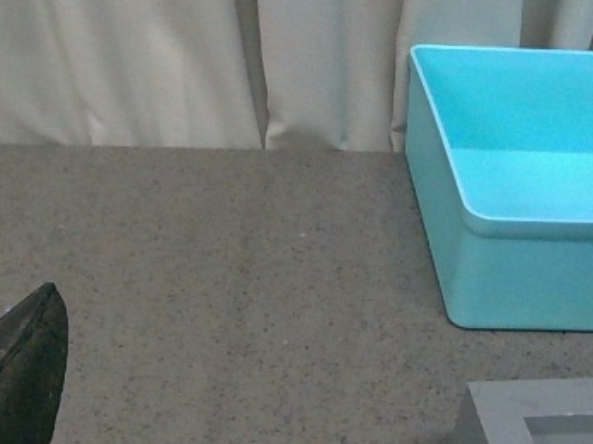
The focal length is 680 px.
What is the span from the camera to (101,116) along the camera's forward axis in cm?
61.2

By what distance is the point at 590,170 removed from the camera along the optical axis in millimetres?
627

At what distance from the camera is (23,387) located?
0.273 feet

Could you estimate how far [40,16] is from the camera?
558 millimetres

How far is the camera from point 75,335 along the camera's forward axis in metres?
0.44

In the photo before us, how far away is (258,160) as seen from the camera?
619 millimetres

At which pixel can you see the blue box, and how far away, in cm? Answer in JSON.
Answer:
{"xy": [587, 264], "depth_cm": 41.4}

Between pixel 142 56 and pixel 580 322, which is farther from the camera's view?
pixel 142 56

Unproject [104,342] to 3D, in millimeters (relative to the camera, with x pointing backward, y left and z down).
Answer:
(-438, 123, 77)

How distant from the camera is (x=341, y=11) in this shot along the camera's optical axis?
0.56 metres

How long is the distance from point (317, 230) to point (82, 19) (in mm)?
264

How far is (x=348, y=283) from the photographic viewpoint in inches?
19.37

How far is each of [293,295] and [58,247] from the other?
0.18 metres

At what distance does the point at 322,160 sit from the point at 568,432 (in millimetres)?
357

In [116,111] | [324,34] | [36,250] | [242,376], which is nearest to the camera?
[242,376]

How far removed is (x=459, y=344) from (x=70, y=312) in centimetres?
25.8

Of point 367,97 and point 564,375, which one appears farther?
point 367,97

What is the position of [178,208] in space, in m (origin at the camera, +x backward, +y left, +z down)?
(-0.558, 0.097, -0.012)
